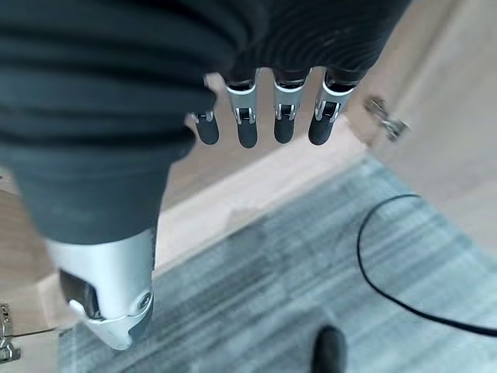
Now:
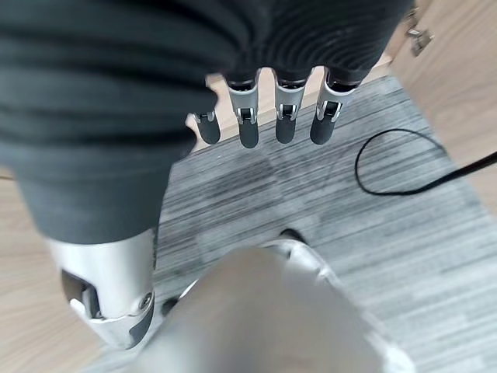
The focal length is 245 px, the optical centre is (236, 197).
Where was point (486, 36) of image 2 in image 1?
[468, 121]
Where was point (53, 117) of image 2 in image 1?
on the gripper
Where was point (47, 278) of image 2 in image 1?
out of view
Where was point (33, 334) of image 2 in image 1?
out of view
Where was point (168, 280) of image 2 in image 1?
out of view
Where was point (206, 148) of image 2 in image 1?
[196, 251]
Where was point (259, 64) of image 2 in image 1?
on the gripper
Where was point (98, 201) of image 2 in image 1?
on the gripper
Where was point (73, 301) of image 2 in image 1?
on the gripper
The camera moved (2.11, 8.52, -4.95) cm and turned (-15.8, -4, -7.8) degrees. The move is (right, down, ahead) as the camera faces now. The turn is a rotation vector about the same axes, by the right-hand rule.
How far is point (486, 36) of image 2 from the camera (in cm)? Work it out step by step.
Same point in image 1: (468, 121)
Lens distortion: too large to triangulate
Estimated depth ≈ 36.0 cm
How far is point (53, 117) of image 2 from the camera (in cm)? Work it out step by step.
Same point in image 1: it moves with the camera, so can't triangulate
Estimated depth ≈ 4.9 cm
